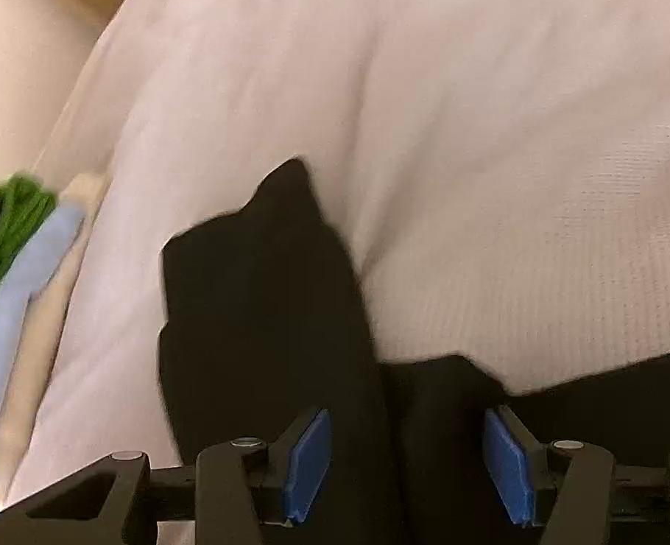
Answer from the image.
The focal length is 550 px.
The point at (149, 8) or the point at (5, 154), which one's closer?

The closer one is the point at (149, 8).

Depth check: is the point at (149, 191) in front of the point at (47, 44) from the camera's point of view?

Yep.

Has the point at (54, 421) got more than 70 cm of space between it and the camera?

Nope.

i need the depth for the point at (646, 210)
In cm, please. No need to be exact.

I'd say 17 cm.

